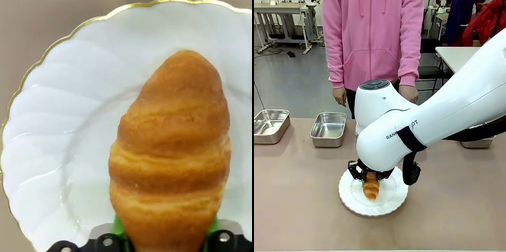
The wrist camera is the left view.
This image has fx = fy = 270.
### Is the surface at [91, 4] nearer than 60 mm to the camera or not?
No.

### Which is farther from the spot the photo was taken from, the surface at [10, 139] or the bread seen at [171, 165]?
The surface at [10, 139].

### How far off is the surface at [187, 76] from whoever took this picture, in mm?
106 mm.

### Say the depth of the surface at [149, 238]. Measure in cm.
10.8 cm.

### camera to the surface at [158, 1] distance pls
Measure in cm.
11.1 cm.

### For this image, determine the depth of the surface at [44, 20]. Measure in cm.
13.5 cm.

